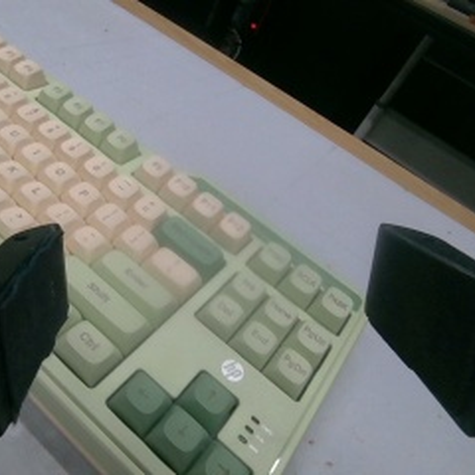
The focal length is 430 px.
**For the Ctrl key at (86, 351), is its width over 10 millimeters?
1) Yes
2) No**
1

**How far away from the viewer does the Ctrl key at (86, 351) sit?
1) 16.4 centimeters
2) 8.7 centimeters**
1

